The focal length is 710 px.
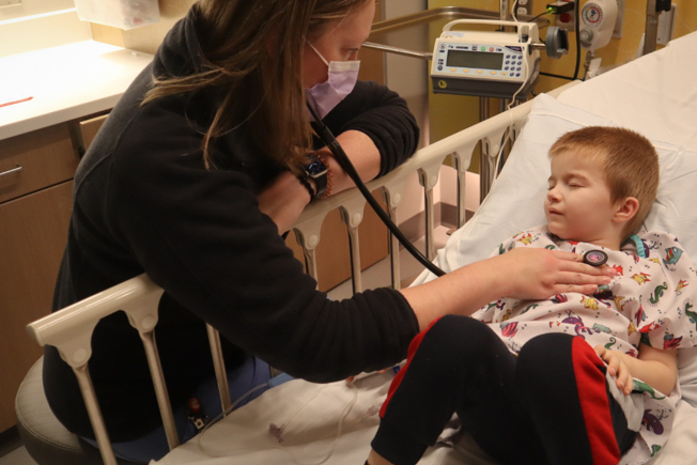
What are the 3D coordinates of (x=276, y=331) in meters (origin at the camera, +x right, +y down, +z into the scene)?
(-0.09, 0.13, 0.92)

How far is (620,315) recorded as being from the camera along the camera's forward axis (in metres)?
1.14

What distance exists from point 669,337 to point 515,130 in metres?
0.67

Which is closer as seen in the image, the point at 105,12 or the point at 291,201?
the point at 291,201

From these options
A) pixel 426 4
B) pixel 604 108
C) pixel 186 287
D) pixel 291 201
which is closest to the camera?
pixel 186 287

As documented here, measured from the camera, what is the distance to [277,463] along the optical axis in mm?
1111

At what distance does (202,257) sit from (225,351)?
1.33 feet

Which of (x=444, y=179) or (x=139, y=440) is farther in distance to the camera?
(x=444, y=179)

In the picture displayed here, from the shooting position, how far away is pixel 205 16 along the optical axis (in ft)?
3.12

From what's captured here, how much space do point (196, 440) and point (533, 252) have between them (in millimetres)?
624

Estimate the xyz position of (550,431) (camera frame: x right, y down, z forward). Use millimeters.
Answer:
(267, 263, 924)

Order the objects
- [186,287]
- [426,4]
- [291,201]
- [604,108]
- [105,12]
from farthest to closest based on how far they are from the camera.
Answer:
[426,4] > [105,12] > [604,108] > [291,201] > [186,287]

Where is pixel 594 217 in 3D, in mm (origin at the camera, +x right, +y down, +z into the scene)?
(448, -27, 1271)

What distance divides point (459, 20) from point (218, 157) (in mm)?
1105

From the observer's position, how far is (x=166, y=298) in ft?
3.62

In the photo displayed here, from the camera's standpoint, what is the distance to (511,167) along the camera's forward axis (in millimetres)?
1537

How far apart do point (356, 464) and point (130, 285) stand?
0.44 m

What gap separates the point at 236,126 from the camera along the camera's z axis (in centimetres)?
95

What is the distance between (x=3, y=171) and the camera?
70.4 inches

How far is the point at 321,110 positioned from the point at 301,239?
0.81 ft

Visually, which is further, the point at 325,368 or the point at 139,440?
the point at 139,440

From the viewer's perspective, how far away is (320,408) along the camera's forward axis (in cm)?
123

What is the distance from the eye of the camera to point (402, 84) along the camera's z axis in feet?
9.07
